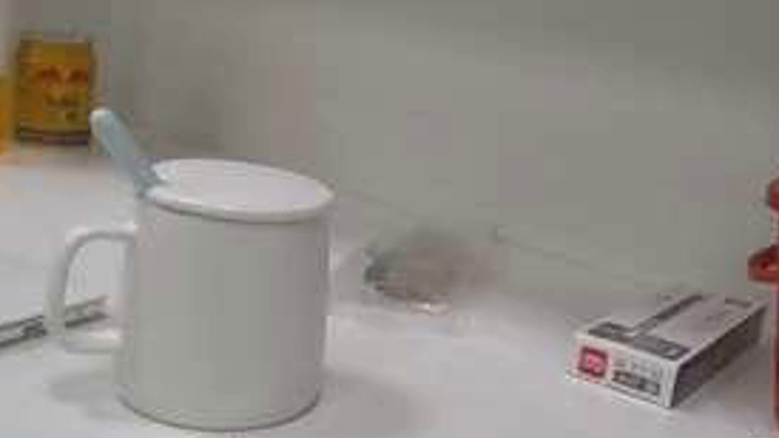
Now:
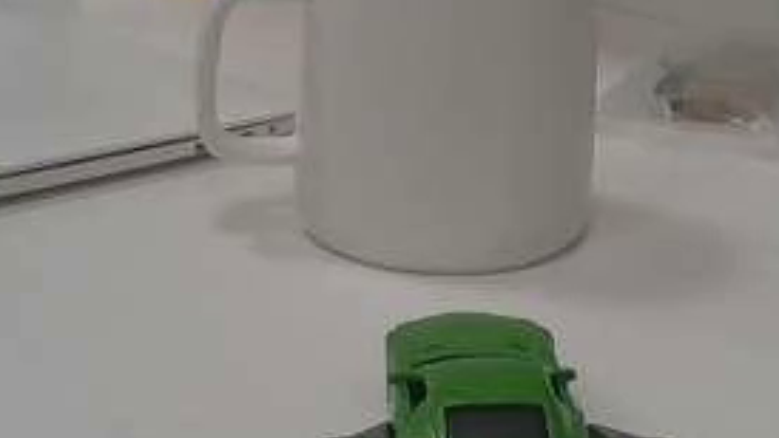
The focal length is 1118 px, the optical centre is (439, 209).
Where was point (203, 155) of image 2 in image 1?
[31, 336]
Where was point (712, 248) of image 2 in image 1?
[406, 406]
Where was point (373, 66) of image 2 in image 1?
[184, 294]
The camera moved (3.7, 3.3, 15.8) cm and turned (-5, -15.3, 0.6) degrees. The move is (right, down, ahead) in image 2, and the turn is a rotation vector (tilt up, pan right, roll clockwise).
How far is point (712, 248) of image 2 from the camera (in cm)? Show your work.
Match in image 1: (406, 406)
Lens distortion: small
With the camera's turn undone = (406, 406) rotated by (5, 15.3, -0.6) degrees = (710, 309)
Disparity in y = 309 - 248 = 61 px
Pixels from centre = 309 - 209 = 100 px
Depth = (focal length * move down - pixels from centre * move ahead) / disparity = (1118 * 3.3 - 100 * 15.8) / 61 = (3689.4 - 1580) / 61 = 2109.4 / 61 = 34.6 cm
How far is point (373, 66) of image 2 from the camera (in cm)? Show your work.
Match in image 1: (184, 294)
Lens distortion: small
With the camera's turn undone = (184, 294) rotated by (5, 15.3, -0.6) degrees = (488, 196)
Disparity in y = 196 - 66 = 130 px
Pixels from centre = 196 - 209 = -13 px
Depth = (focal length * move down - pixels from centre * move ahead) / disparity = (1118 * 3.3 - (-13) * 15.8) / 130 = (3689.4 - (-205.4)) / 130 = 3894.8 / 130 = 30.0 cm
